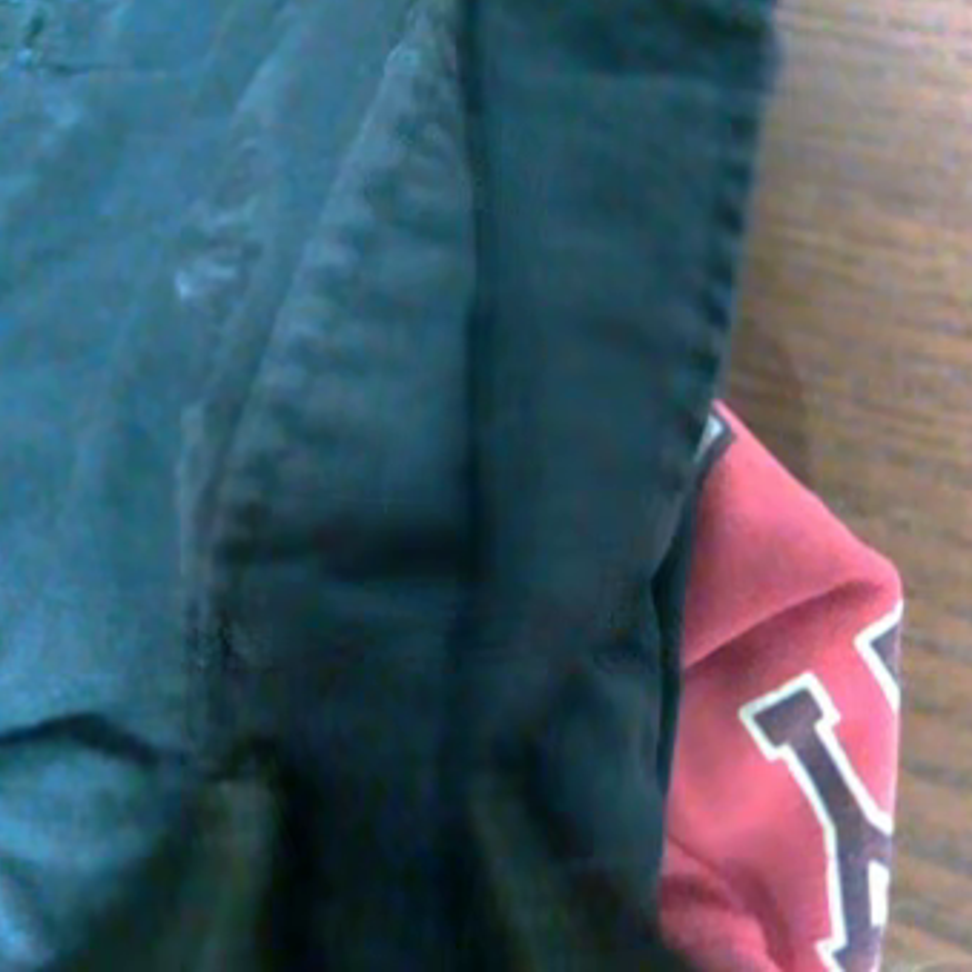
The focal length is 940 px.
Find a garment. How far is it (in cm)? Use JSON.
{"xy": [787, 744], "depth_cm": 12.7}
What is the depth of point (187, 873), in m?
0.07
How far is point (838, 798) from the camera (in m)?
0.13
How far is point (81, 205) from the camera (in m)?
0.18
